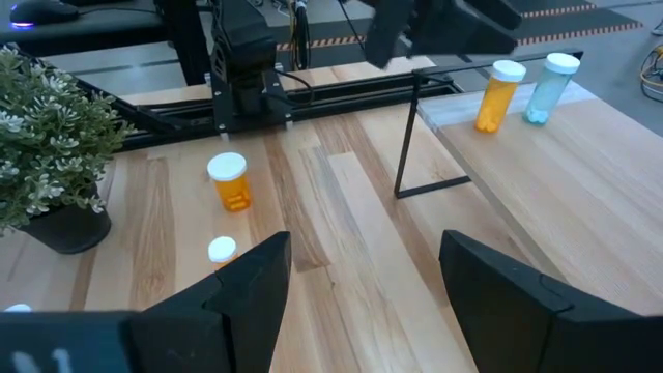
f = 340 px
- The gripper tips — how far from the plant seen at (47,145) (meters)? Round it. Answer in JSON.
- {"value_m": 0.33}
